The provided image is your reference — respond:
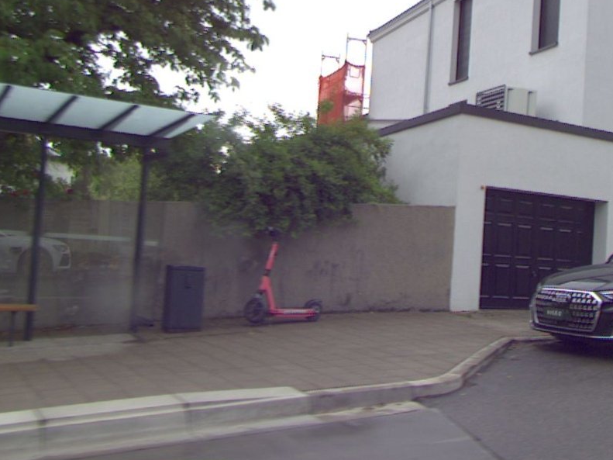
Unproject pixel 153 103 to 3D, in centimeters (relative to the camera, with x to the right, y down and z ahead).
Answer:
(-213, -170, 1068)

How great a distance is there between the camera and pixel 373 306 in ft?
38.6

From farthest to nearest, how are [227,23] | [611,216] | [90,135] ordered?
1. [611,216]
2. [227,23]
3. [90,135]

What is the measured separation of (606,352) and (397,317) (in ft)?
9.58

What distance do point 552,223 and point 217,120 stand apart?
6599 mm

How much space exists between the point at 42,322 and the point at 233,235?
8.89 ft

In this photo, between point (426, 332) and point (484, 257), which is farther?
point (484, 257)

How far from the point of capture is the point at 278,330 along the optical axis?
9.30 meters

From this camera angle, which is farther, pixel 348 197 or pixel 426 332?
pixel 348 197

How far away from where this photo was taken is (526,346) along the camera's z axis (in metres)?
9.01

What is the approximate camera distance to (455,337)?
29.1 ft

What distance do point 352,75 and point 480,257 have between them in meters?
15.6

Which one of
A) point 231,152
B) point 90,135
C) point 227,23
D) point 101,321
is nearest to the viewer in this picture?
point 90,135

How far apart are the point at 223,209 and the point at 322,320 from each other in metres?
1.97

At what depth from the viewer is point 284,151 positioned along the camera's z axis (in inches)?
417

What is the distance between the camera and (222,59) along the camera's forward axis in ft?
40.3

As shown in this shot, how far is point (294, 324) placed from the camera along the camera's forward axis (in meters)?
9.69

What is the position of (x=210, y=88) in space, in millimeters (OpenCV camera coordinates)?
(-1479, -2117, 11825)

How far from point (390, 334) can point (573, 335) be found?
2.50 meters

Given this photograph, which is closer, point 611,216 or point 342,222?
point 342,222

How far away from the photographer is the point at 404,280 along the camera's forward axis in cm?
1200

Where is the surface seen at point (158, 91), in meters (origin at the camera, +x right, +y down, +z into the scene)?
(-2.12, -1.92, 11.01)

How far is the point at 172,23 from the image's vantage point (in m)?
12.5
